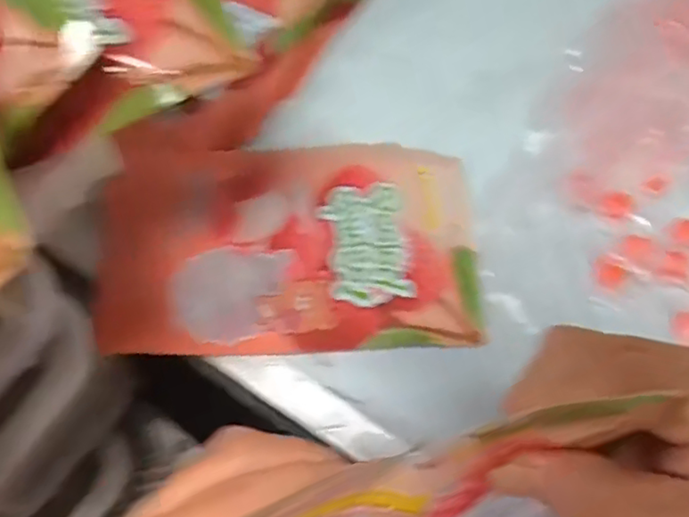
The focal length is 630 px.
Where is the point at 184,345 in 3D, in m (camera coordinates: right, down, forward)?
(-0.100, 0.055, 0.400)

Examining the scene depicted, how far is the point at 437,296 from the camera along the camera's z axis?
0.42m

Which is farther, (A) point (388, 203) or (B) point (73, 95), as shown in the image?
(A) point (388, 203)

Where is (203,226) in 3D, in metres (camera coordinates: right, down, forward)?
(-0.098, -0.022, 0.445)

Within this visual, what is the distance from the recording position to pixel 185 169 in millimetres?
465

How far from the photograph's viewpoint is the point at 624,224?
458 millimetres

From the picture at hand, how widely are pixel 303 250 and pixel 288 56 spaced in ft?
0.58

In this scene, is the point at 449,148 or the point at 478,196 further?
the point at 449,148

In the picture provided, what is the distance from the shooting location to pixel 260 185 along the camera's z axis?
0.47 m

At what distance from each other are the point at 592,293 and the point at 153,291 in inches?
11.65

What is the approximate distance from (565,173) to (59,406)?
0.38m

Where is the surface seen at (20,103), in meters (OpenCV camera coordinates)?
(-0.131, -0.063, 0.262)

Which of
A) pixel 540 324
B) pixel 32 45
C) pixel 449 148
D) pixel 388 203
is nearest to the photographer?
pixel 32 45

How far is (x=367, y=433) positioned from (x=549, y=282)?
0.546 feet

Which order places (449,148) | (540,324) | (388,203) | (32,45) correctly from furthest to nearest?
(449,148) > (388,203) > (540,324) > (32,45)

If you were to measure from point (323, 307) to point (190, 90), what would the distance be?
0.577 feet

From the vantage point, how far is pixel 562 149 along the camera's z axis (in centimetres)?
47.2

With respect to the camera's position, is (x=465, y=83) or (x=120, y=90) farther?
(x=465, y=83)

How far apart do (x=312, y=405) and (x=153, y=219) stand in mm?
170

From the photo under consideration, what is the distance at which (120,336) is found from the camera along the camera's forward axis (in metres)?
0.40

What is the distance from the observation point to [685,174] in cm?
46.6

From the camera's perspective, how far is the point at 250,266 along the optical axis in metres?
0.44

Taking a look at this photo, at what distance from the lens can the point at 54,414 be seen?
39.5cm
